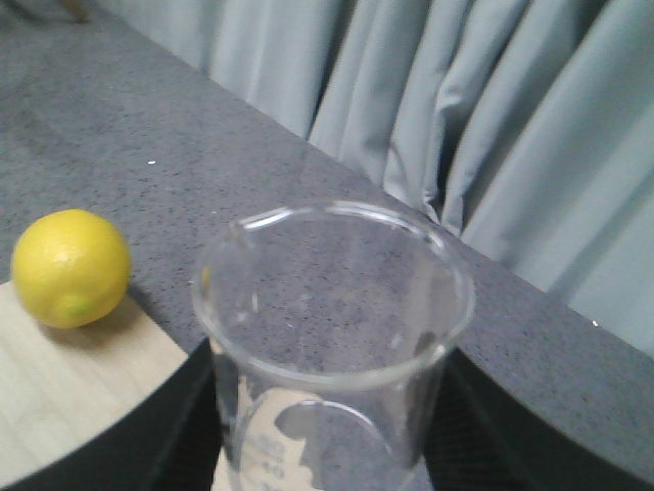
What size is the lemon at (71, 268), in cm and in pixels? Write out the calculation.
Real size: about 7.1 cm
Edges: (53, 213), (89, 322)
Apparent size = sqrt((89 - 53)^2 + (322 - 213)^2) = 115 px
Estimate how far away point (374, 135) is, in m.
0.570
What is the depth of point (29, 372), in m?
0.289
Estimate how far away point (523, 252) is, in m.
0.531
